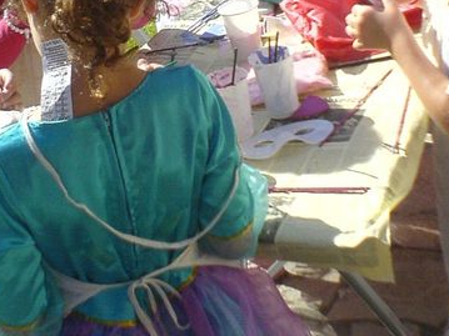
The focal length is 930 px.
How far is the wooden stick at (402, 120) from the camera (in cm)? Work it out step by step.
Edges: (408, 86), (396, 154)
Physical size ≈ 13.6 cm
Apparent size = sqrt((408 - 396)^2 + (154 - 86)^2) = 69 px
Distance = focal length * physical size / apparent size = 930 * 13.6 / 69 = 183.3 cm
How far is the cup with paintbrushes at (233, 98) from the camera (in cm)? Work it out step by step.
Edges: (233, 47), (240, 143)
Physical size ≈ 19.5 cm
Apparent size = sqrt((240 - 233)^2 + (143 - 47)^2) = 96 px
Distance = focal length * physical size / apparent size = 930 * 19.5 / 96 = 188.9 cm
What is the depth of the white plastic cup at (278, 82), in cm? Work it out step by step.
Edges: (267, 47), (288, 118)
Physical size ≈ 15.4 cm
Apparent size = sqrt((288 - 267)^2 + (118 - 47)^2) = 74 px
Distance = focal length * physical size / apparent size = 930 * 15.4 / 74 = 193.5 cm
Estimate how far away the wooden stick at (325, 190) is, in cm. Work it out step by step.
Edges: (268, 190), (368, 190)
Physical size ≈ 18.1 cm
Apparent size = 368 - 268 = 100 px
Distance = focal length * physical size / apparent size = 930 * 18.1 / 100 = 168.3 cm
